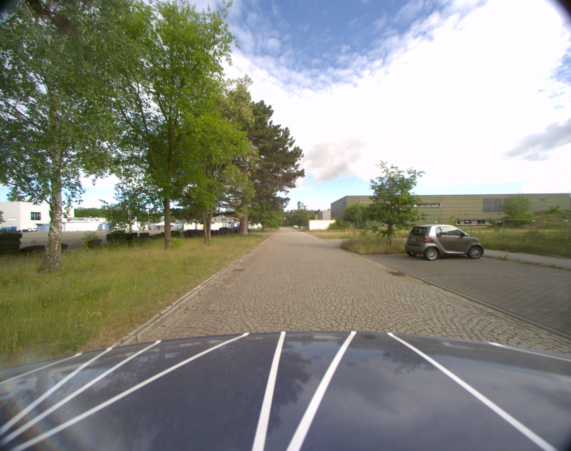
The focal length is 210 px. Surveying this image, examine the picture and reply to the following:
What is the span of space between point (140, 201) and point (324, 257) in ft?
33.8

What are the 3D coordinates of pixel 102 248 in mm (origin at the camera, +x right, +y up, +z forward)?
(-9368, -1183, 10514)

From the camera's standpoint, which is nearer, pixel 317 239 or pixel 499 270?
pixel 499 270

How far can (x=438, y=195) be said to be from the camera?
63.9 meters

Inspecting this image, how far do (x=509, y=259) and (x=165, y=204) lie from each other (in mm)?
15996

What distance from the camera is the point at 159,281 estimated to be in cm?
543

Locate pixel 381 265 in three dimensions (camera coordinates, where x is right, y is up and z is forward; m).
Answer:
(4.14, -1.74, 8.96)

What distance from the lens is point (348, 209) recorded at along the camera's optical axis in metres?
54.1

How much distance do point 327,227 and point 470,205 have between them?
48.8m

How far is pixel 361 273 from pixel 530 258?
8.39 metres

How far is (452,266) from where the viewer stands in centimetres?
840

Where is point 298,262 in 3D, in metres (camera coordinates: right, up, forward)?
(0.56, -1.68, 9.35)

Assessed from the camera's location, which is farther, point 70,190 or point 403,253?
point 403,253

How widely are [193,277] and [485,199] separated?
86.4 meters

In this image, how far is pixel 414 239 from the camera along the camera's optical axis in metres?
9.68

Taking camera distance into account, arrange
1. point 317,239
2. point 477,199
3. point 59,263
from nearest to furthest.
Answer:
point 59,263
point 317,239
point 477,199

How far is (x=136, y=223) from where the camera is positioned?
1213 cm

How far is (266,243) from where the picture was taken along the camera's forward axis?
19.9 m

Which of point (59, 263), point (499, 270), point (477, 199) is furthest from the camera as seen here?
point (477, 199)

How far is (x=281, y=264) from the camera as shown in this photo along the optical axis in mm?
9146

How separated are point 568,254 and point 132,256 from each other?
18.4m

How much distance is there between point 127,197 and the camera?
1179 centimetres

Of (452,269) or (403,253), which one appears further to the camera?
(403,253)
